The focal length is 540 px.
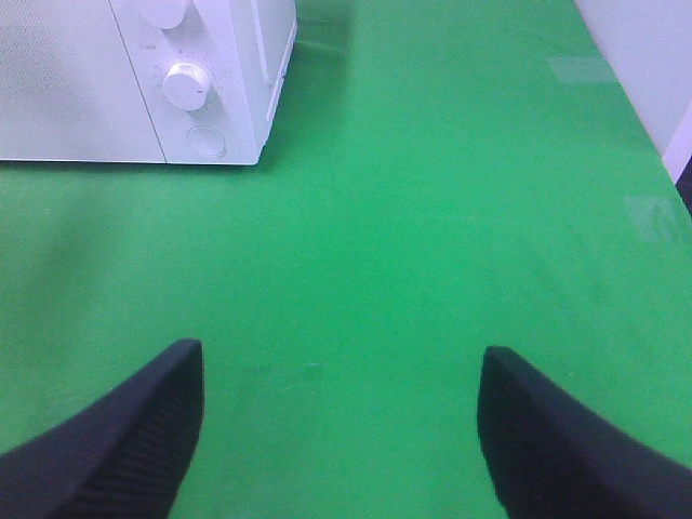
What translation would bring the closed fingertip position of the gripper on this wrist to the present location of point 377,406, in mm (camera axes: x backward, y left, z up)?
(-248, -21, -82)

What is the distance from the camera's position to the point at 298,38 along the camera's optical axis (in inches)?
28.02

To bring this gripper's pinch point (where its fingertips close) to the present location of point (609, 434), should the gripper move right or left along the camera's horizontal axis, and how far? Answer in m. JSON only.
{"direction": "right", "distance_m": 0.042}

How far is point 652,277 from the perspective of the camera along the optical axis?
0.43m

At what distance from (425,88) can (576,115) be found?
16.6 centimetres

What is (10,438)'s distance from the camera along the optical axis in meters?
0.36

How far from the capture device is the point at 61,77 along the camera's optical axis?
466mm

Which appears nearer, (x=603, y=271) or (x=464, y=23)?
(x=603, y=271)

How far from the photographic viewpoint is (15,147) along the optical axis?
1.723 ft

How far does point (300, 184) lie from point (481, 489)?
30.8 centimetres

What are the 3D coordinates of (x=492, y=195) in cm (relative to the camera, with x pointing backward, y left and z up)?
(-50.4, -13.5, 4.2)

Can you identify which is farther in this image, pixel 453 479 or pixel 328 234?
pixel 328 234

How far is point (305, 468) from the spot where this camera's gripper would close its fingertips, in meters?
0.25

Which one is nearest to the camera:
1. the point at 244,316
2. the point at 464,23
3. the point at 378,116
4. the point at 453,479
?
the point at 453,479

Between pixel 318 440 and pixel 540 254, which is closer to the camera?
pixel 318 440

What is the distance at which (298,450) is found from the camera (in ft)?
1.15

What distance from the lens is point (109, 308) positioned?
16.98 inches

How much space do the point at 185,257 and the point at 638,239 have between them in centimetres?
38.6

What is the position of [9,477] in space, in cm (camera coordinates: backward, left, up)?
(-6.0, 3.7, -2.6)

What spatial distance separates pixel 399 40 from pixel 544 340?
45.1 centimetres

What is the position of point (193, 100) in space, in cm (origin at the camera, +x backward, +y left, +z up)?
(-45.3, 12.9, 11.7)

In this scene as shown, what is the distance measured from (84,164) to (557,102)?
503 millimetres

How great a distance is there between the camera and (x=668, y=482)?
0.241 feet

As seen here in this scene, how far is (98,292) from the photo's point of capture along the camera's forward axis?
442 millimetres

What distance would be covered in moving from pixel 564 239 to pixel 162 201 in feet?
1.20

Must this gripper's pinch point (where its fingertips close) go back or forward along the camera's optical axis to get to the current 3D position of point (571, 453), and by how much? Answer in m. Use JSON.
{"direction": "back", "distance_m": 0.032}

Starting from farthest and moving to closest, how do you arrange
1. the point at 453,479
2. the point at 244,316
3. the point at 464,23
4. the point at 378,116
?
the point at 464,23
the point at 378,116
the point at 244,316
the point at 453,479
